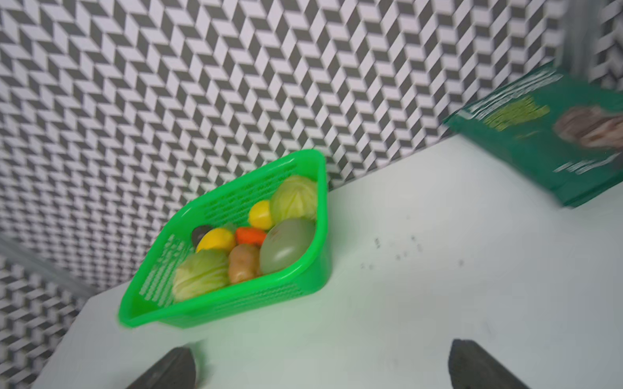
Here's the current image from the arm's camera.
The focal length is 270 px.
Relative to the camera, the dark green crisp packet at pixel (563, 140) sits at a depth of 34.4 centimeters.
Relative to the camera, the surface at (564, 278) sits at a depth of 26.4 centimeters.
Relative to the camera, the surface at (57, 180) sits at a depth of 51.7 centimeters.
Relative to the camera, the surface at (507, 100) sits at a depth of 42.9 centimeters.
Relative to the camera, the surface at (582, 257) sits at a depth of 27.1 centimeters.
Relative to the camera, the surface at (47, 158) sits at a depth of 48.5 centimeters.
